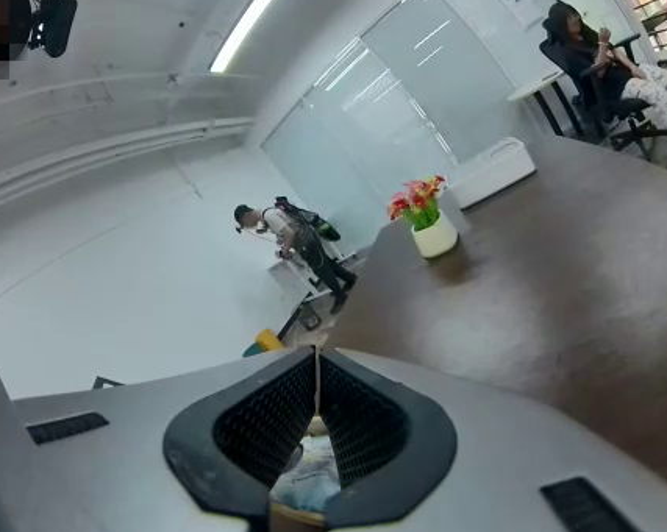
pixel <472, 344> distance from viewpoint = 310 millimeters
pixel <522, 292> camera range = 307 millimeters
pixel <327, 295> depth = 2934 millimeters
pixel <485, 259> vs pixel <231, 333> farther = Pixel <231, 333>
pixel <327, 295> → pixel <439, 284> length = 2501 millimeters
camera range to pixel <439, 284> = 472 millimeters
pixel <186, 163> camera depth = 2451 millimeters
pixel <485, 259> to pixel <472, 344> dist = 196 millimeters
